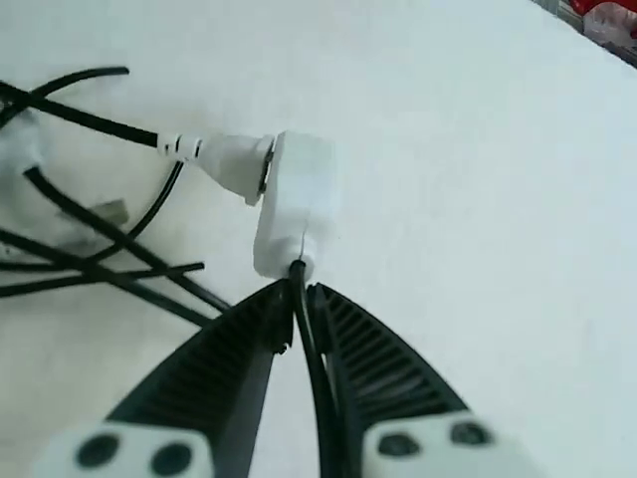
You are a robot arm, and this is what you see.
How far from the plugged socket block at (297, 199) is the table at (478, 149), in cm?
19.0 cm
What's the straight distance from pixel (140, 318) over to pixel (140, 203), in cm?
5.3 cm
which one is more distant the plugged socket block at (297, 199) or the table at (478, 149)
The table
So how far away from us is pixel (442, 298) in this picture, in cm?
25.9 cm
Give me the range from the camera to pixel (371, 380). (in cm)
9.5 cm
